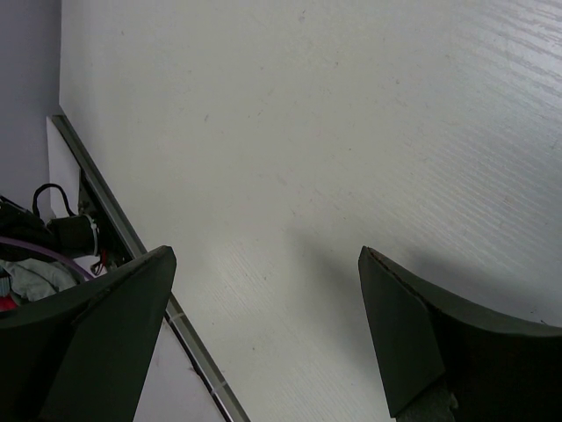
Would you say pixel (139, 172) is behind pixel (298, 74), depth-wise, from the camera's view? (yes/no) yes
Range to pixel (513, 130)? 5.5 inches
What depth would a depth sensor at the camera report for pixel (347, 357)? 8.6 inches
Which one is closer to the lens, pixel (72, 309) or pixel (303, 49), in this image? pixel (72, 309)
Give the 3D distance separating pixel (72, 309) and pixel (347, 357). 7.1 inches
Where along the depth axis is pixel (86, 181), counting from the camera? 21.4 inches
